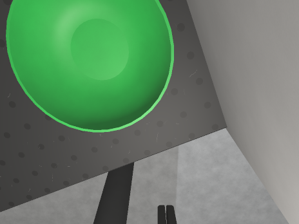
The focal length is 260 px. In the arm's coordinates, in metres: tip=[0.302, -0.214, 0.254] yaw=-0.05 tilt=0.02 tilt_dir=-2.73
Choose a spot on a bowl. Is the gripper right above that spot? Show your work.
Bowl: at (91, 55)
Spot straight below the gripper: (158, 101)
Error right in the picture ≈ -0.083 m
Error up in the picture ≈ 0.059 m
Picture right, in the arm's axes = (cos(yaw), sin(yaw)) = (cos(-0.05), sin(-0.05)) = (0.999, -0.050)
Picture up, in the arm's axes = (-sin(yaw), cos(yaw)) = (0.050, 0.999)
Move = error right × picture right + error up × picture up = -0.083 × (0.999, -0.050) + 0.059 × (0.050, 0.999) = (-0.080, 0.063) m
New position = tip + move = (0.302, -0.214) + (-0.080, 0.063) = (0.222, -0.151) m
Distance to move = √((-0.080)² + 0.063²) = 0.102 m
Lined up (within 0.02 m)? 0.102 ≥ 0.02, so no
